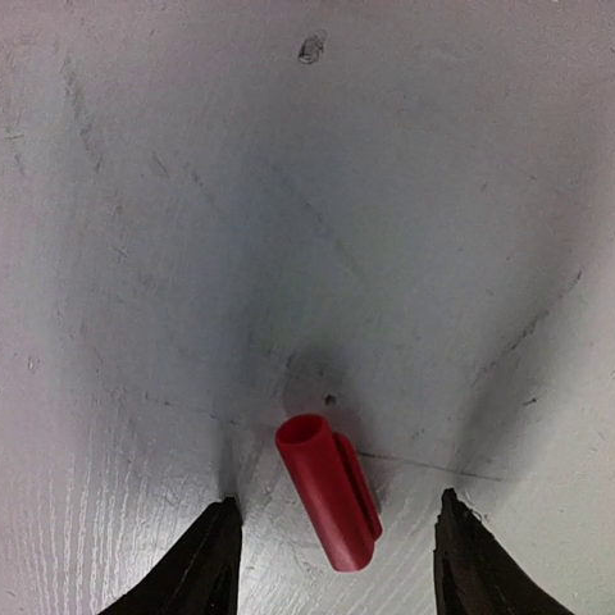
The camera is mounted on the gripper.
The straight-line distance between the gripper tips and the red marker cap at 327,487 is 17 millimetres.
